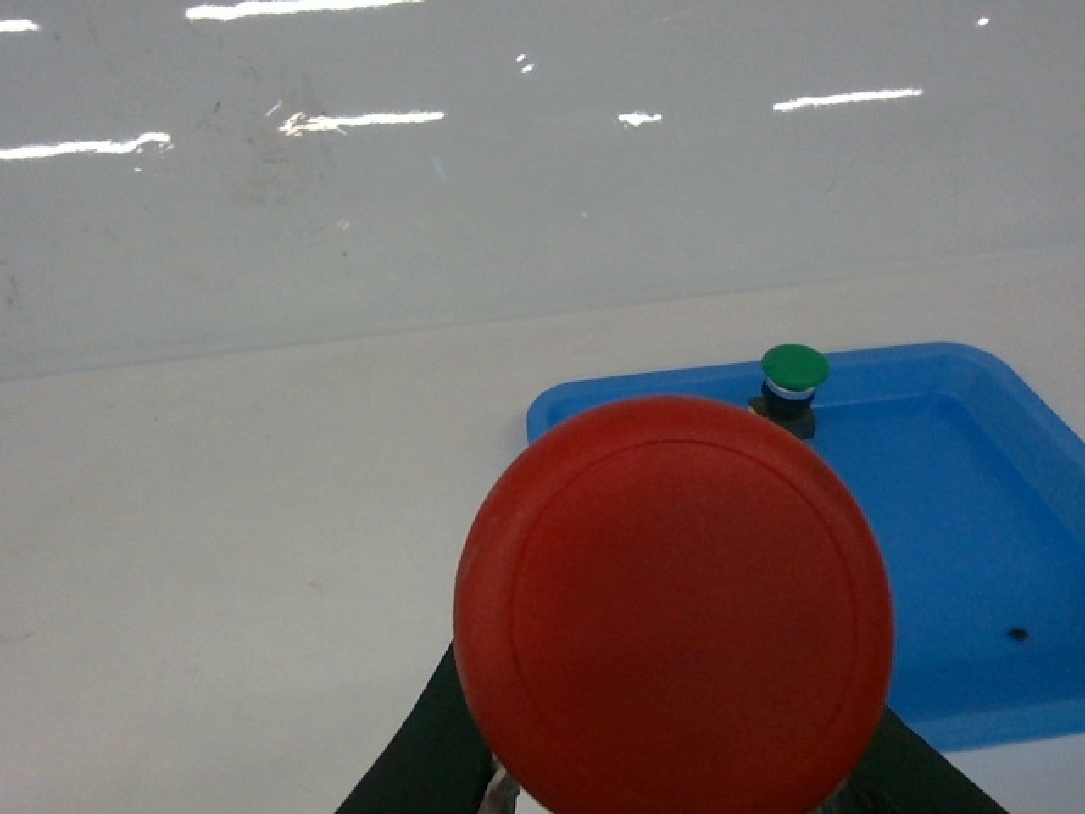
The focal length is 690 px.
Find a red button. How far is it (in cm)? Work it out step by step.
Location: (677, 607)
Edges: (455, 605), (892, 605)
Size in pixels = 892 - 455 = 437 px
Actual size ≈ 4.0 cm
Distance = focal length * actual size / size in pixels = 690 * 4.0 / 437 = 6.3 cm
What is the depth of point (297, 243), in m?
0.562
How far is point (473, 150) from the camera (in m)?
0.544
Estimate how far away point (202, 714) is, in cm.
34.4
